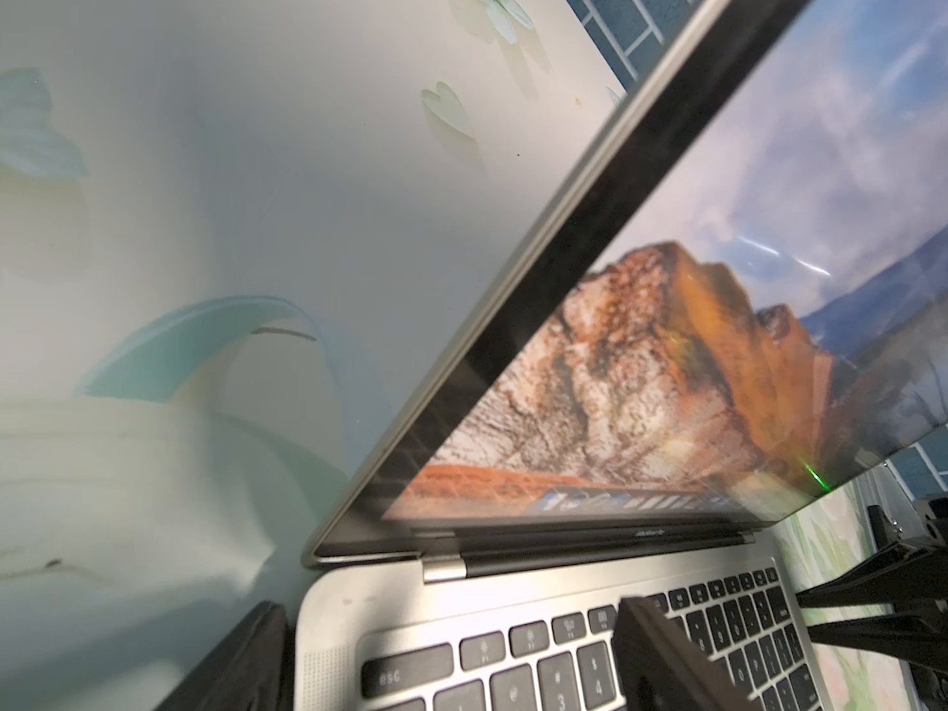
Please state the horizontal and vertical adjustment that aligns the gripper's axis with the laptop seen at (640, 406). I need it in cm. Answer: Right: 4.2 centimeters, then up: 3.5 centimeters.
What's the depth of the laptop seen at (640, 406) in this frame? I need it in cm. Answer: 9.7 centimeters.
